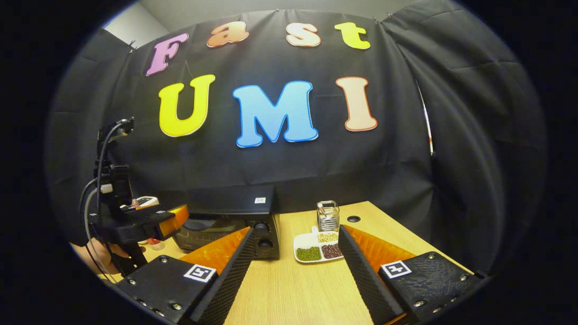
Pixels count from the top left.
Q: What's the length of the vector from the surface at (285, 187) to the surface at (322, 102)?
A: 17.0 in.
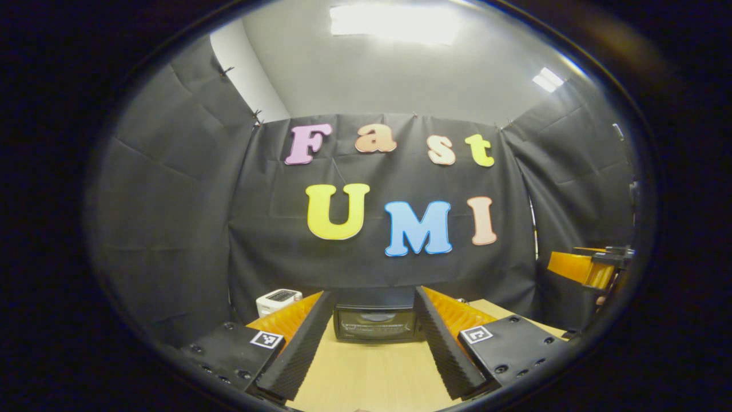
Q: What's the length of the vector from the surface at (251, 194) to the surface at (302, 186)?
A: 13.3 in.
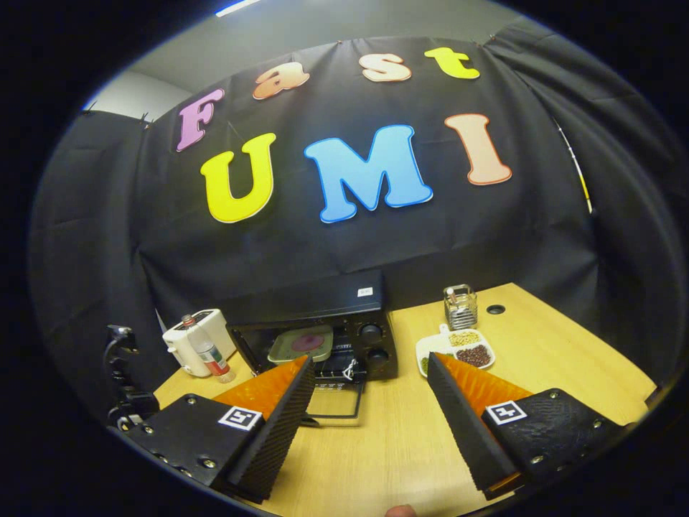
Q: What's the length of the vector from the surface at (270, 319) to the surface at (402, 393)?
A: 11.5 in.
